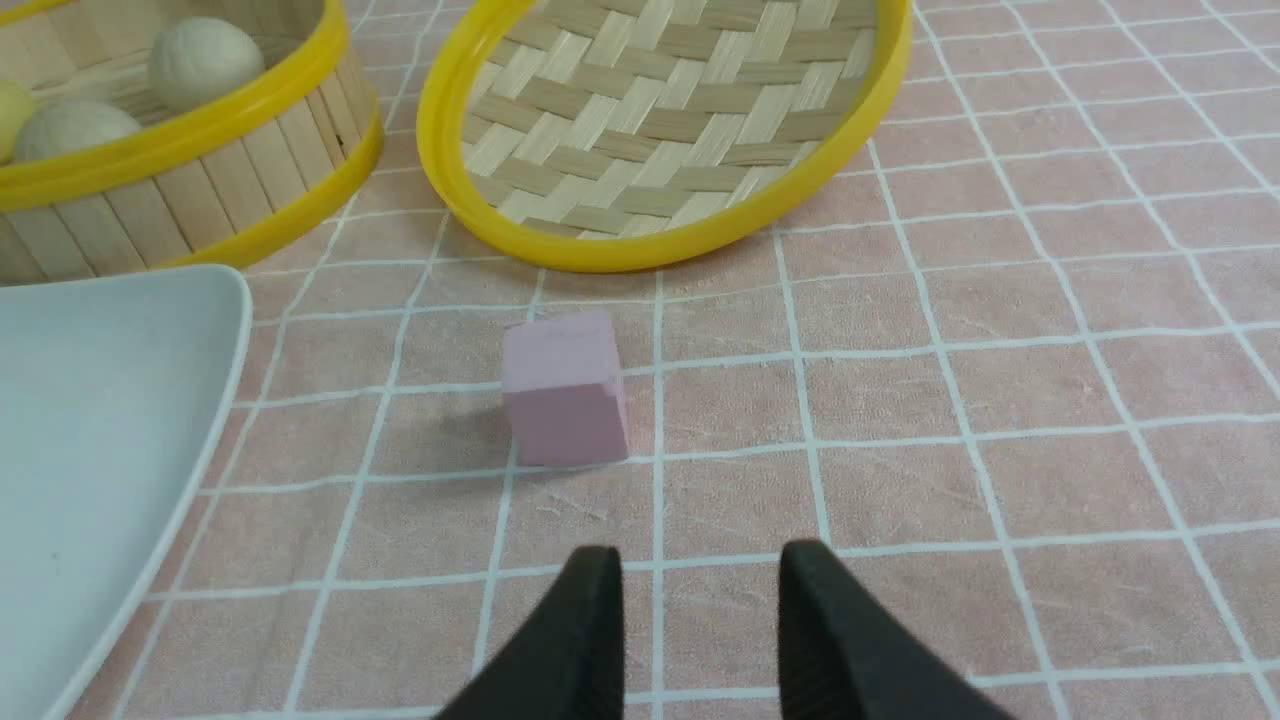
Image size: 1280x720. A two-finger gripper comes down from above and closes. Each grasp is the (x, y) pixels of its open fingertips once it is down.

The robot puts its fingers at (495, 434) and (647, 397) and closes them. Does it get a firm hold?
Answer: Yes

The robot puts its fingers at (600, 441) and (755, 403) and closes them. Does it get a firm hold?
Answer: No

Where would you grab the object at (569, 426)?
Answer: [[488, 420], [659, 400]]

